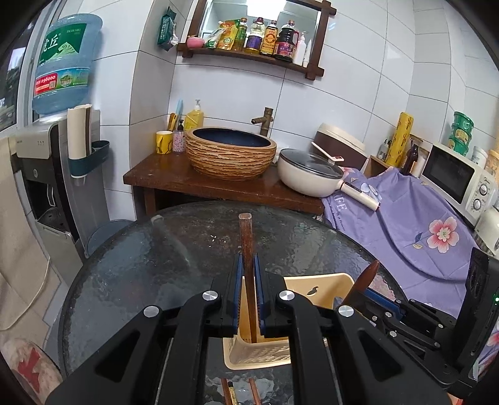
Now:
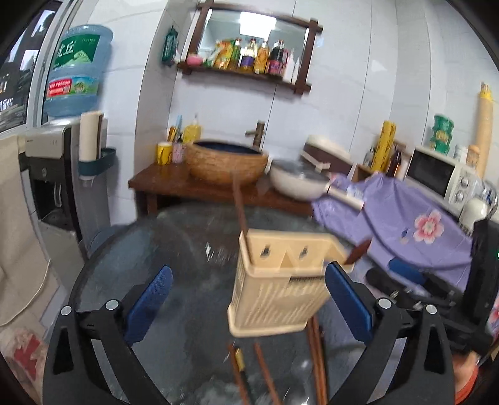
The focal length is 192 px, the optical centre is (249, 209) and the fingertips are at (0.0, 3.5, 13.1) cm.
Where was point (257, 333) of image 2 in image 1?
[253, 367]
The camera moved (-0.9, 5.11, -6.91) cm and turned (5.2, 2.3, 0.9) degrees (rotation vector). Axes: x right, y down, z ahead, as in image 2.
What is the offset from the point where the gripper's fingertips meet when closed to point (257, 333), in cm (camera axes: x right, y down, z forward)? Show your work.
In image 1: (253, 367)
Lens distortion: too large to triangulate
Estimated depth ≈ 25.8 cm
Right of the camera ≈ 1.4 cm
Down from the camera ≈ 19.8 cm
From the fingertips = (right, down, depth) − fingertips = (1.4, 19.8, 25.8) − (0.0, 3.5, 13.1) = (1.4, 16.3, 12.7) cm
Between the fingers? no
